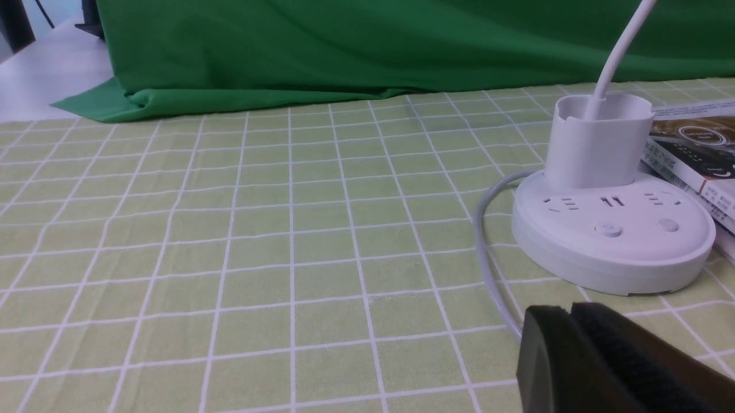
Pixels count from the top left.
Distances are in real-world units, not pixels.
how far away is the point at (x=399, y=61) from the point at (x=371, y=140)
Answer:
~5.5 in
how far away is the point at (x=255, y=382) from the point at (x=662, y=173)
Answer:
~13.9 in
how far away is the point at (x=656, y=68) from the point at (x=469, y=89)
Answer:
~9.0 in
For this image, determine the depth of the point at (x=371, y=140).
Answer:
~20.9 in
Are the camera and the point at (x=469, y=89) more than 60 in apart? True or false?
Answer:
False
